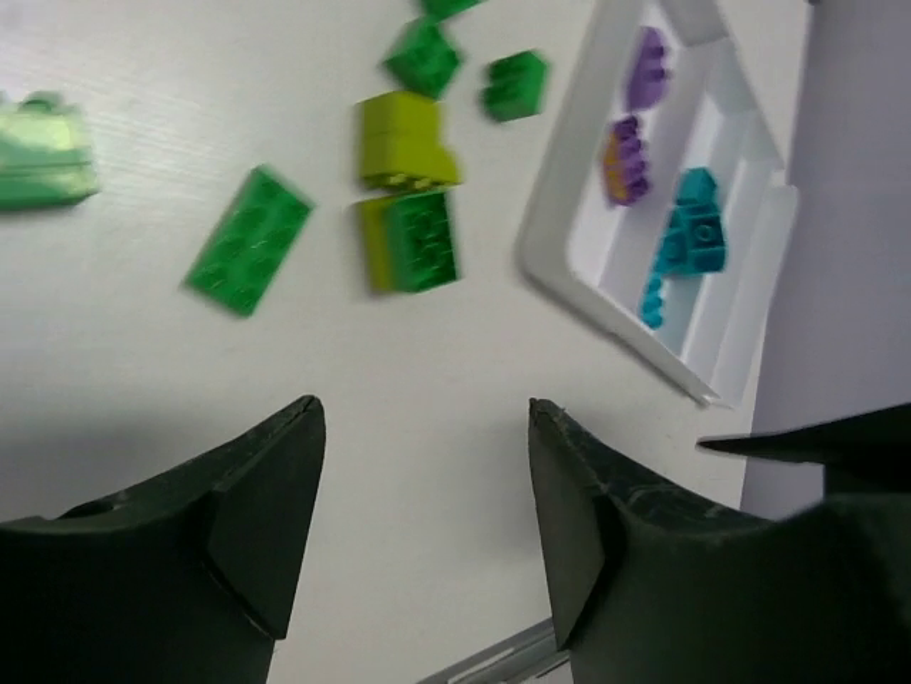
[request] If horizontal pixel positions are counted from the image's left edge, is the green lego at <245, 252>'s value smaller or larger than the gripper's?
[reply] Smaller.
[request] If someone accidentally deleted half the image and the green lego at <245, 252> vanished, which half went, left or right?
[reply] Left.
